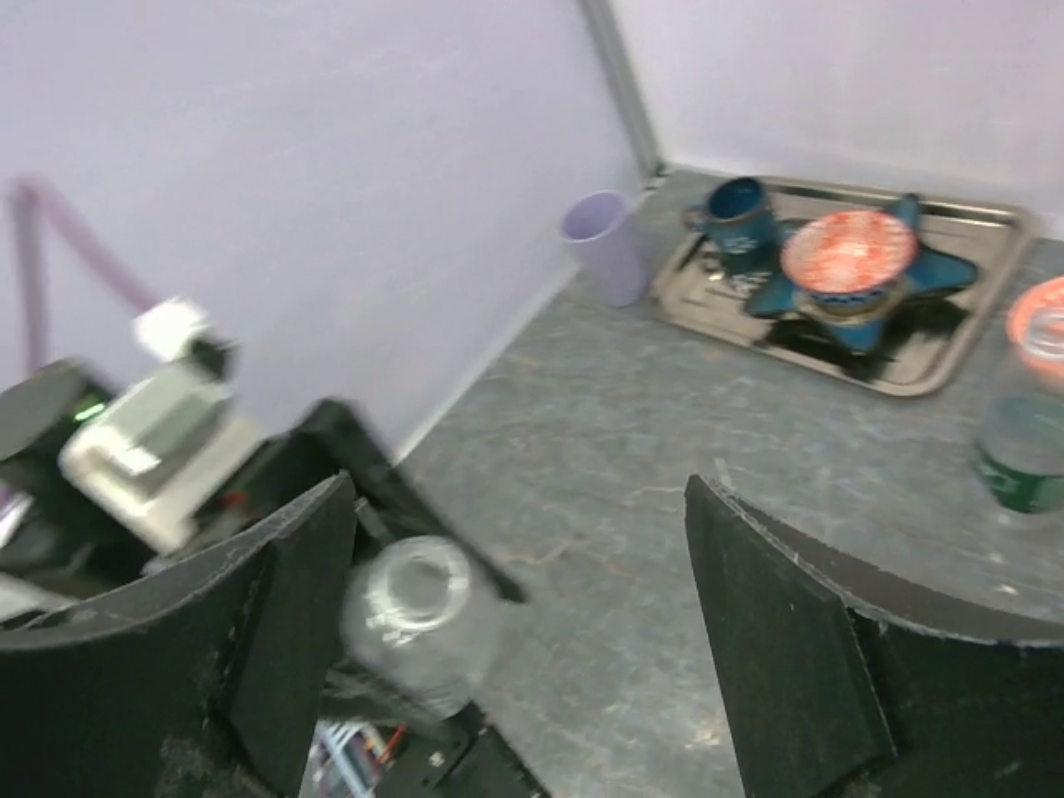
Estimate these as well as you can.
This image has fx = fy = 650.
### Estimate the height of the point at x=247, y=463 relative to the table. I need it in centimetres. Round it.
Approx. 42 cm.

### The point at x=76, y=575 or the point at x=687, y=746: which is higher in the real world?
The point at x=76, y=575.

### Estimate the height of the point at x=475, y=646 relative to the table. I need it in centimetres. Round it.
Approx. 36 cm.

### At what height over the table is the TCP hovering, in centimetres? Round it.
Approx. 46 cm.

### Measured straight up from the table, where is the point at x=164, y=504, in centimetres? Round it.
Approx. 44 cm.

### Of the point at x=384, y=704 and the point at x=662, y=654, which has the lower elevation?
The point at x=662, y=654.

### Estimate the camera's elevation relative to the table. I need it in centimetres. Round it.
Approx. 57 cm.

